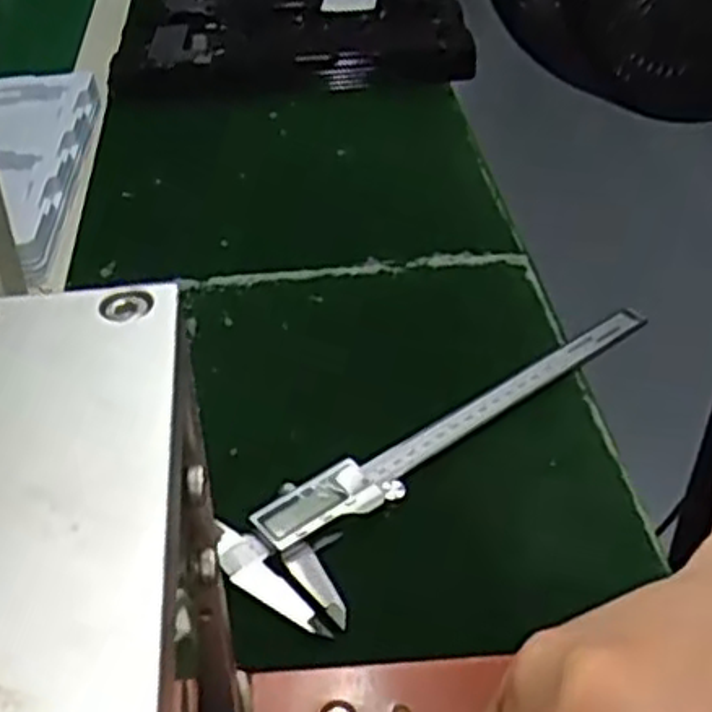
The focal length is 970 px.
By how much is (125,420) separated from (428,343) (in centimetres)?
46.7

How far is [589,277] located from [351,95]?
0.37 metres

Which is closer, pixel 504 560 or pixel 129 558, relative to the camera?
pixel 129 558

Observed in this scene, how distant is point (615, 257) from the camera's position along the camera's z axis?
103.6 centimetres

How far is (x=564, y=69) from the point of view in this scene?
63.3 centimetres

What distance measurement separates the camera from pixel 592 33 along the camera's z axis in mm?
600

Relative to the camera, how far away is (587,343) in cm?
55.5

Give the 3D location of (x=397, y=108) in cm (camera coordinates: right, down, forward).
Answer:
(3.4, -20.4, 80.3)

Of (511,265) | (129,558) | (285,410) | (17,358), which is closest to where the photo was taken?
(129,558)

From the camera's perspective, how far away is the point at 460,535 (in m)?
0.45

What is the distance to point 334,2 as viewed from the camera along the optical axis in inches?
35.96

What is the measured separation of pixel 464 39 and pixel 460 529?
580 millimetres

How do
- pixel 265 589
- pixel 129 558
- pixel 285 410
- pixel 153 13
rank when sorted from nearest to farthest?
pixel 129 558
pixel 265 589
pixel 285 410
pixel 153 13

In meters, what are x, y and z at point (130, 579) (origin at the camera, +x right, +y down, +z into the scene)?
(-0.030, 0.030, 0.129)

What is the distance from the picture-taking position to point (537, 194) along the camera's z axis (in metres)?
0.96

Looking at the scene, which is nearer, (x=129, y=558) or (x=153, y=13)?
(x=129, y=558)

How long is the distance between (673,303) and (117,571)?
40.86 inches

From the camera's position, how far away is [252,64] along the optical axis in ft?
2.80

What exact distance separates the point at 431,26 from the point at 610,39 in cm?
33.7

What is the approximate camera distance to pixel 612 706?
18.3 centimetres

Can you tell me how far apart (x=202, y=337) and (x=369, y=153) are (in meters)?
0.26

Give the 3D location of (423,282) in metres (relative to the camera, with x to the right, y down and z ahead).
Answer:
(0.042, -0.047, 0.618)
